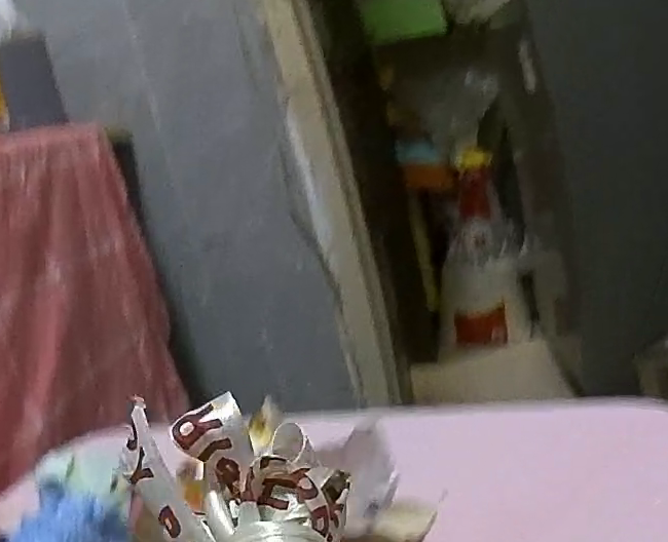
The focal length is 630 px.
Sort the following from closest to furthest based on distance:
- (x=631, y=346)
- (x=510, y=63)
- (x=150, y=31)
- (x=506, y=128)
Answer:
(x=150, y=31) < (x=631, y=346) < (x=510, y=63) < (x=506, y=128)

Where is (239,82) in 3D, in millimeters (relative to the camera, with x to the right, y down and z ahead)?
(-109, -240, 761)

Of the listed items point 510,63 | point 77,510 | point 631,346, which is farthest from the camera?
point 510,63

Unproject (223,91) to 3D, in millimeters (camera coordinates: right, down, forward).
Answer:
(-130, -230, 766)

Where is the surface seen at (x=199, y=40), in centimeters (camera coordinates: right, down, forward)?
(-15.7, -30.0, 75.3)

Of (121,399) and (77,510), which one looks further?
(121,399)

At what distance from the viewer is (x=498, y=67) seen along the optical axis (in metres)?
1.404

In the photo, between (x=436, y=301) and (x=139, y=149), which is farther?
(x=436, y=301)

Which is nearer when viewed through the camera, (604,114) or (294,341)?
(294,341)

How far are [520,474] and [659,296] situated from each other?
3.143 ft

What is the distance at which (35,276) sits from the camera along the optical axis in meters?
0.539

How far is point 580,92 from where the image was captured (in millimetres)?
1029

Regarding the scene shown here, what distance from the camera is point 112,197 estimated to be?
701 mm

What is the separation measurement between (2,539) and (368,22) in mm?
1781

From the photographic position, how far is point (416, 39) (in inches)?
72.19

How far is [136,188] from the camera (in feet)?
2.657

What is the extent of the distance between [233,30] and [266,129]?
136 millimetres

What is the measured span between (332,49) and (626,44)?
1.754 ft

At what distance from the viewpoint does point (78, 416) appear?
546mm

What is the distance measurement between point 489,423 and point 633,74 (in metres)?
0.918

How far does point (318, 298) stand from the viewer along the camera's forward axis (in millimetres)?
819

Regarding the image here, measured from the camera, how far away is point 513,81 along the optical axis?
4.240ft

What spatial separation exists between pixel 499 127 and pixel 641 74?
0.585 meters
